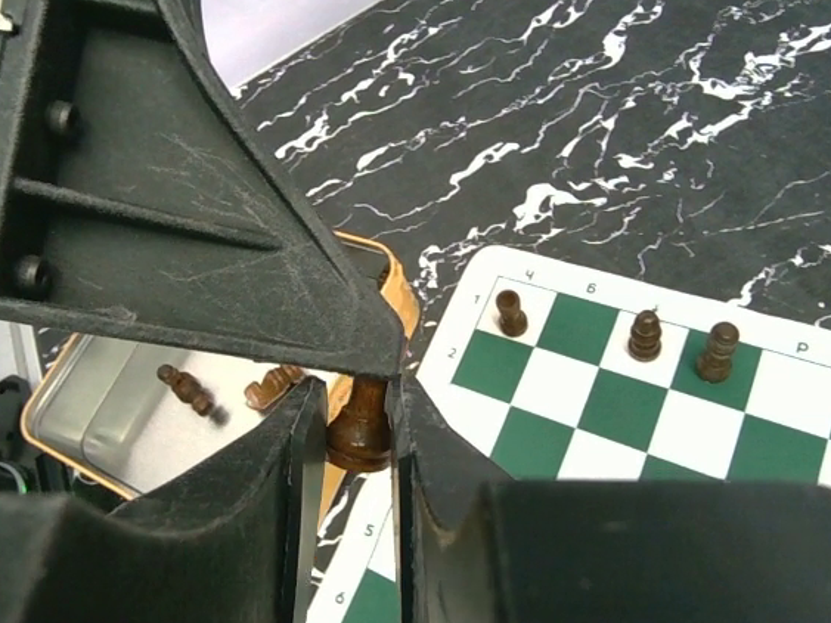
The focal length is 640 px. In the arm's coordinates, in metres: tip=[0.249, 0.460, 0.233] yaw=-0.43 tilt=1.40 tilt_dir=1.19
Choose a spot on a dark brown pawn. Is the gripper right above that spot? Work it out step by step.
Dark brown pawn: pixel (725, 337)
Spot straight below the gripper: (355, 390)
Error right in the image ≈ 0.123 m
Error up in the image ≈ 0.077 m
Image right, in the arm's axes = (cos(yaw), sin(yaw)) = (cos(-0.43), sin(-0.43)) = (0.909, -0.417)
Image up, in the arm's axes = (-sin(yaw), cos(yaw)) = (0.417, 0.909)
Move = error right × image right + error up × image up = 0.123 × (0.909, -0.417) + 0.077 × (0.417, 0.909) = (0.144, 0.019) m
Goal = tip + move = (0.249, 0.460) + (0.144, 0.019) = (0.393, 0.479) m
Distance to move = √(0.144² + 0.019²) = 0.145 m
Lined up (within 0.02 m)? 0.145 ≥ 0.02, so no
